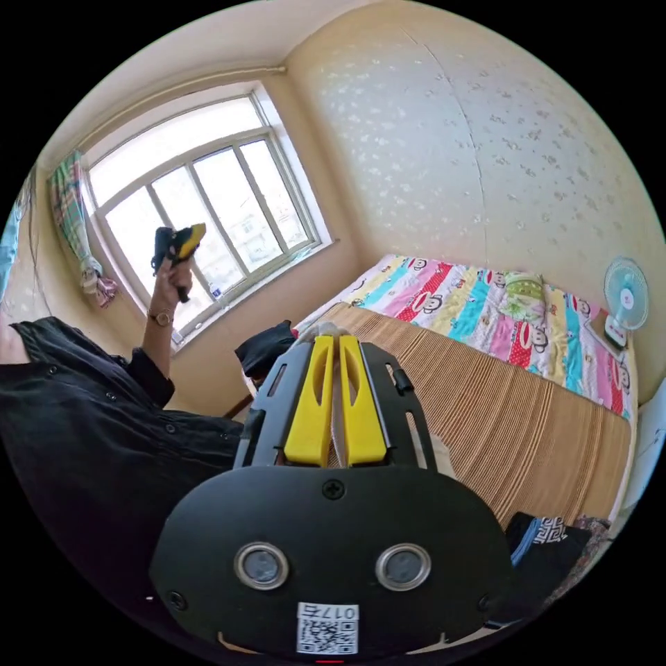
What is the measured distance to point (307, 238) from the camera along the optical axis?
7.038 ft

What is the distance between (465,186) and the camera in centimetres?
96.2

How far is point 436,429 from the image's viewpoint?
685 mm

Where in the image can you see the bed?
(485, 416)
